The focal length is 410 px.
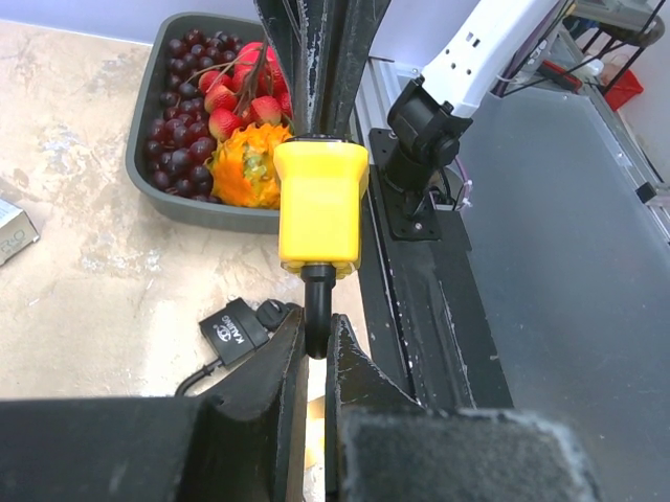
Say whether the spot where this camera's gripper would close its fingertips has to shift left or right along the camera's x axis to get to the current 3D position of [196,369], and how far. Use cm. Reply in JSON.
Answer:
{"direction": "left", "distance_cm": 12.8}

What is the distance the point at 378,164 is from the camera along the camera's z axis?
575 mm

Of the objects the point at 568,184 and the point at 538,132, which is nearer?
the point at 568,184

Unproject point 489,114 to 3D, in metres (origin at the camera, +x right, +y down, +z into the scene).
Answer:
(0.266, -0.252, 0.731)

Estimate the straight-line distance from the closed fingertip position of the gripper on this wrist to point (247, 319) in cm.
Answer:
25.7

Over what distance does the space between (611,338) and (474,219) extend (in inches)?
9.22

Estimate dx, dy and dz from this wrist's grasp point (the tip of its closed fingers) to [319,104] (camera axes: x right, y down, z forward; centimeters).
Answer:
(0.1, -7.1, -2.2)

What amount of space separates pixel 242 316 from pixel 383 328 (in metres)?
0.159

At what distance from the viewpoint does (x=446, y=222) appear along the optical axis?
560mm

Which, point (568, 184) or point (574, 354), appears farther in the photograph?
point (568, 184)

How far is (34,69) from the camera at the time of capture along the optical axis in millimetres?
521

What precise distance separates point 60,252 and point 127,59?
0.328 m

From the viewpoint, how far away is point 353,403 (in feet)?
0.237

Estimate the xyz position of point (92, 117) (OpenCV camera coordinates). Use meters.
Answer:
(-0.311, -0.171, 0.505)

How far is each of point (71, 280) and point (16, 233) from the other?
0.064 m

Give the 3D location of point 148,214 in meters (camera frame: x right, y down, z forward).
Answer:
(-0.216, -0.044, 0.454)

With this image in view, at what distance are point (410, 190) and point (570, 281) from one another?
0.835 ft

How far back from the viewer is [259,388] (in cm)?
8.0

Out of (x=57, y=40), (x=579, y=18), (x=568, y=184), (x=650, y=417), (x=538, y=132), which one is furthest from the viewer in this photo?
(x=579, y=18)

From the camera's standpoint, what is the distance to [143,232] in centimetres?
44.0

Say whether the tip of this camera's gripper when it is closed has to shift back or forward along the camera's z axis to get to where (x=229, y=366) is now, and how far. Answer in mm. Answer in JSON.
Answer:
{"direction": "forward", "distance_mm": 227}

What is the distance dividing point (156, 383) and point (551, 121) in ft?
2.599

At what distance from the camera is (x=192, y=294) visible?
1.371ft

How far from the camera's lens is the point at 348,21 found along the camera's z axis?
0.410 ft

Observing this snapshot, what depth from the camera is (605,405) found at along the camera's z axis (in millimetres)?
470

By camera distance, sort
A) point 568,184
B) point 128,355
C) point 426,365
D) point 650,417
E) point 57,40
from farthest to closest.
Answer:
point 568,184 > point 57,40 > point 650,417 > point 426,365 > point 128,355

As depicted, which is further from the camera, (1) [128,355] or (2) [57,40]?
(2) [57,40]
